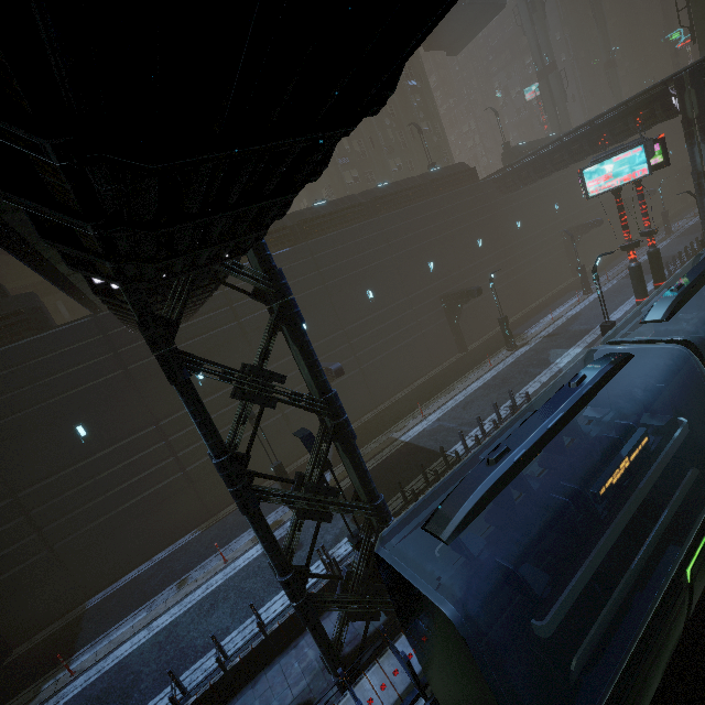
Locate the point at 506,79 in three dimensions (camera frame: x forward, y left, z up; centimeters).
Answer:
(6222, -2712, 4812)

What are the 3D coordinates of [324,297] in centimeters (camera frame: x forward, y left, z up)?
(2259, 180, 349)

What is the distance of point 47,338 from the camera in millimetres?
15867

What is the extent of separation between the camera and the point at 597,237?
38.8 meters

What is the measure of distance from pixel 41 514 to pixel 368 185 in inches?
1452

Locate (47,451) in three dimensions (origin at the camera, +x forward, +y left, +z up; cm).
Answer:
(1597, 1380, -447)

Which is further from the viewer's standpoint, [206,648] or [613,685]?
[206,648]

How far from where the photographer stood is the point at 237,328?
19891mm

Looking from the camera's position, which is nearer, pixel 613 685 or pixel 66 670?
pixel 613 685

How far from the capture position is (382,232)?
81.5 ft

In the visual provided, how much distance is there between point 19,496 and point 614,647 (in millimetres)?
21083

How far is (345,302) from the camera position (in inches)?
926

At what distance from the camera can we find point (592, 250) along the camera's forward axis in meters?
38.5

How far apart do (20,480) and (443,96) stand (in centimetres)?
8808

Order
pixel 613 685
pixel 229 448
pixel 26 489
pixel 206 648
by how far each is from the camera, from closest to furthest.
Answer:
pixel 613 685 < pixel 229 448 < pixel 206 648 < pixel 26 489

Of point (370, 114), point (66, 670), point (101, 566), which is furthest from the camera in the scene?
point (101, 566)

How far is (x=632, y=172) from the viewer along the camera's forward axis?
1644 cm

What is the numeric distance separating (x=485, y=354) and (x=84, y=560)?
2600 cm

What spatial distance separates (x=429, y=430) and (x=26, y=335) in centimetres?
1973

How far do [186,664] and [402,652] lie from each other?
25.8 ft

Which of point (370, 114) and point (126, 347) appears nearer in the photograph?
point (370, 114)

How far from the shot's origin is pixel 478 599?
20.0ft

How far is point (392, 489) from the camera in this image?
15.1 metres
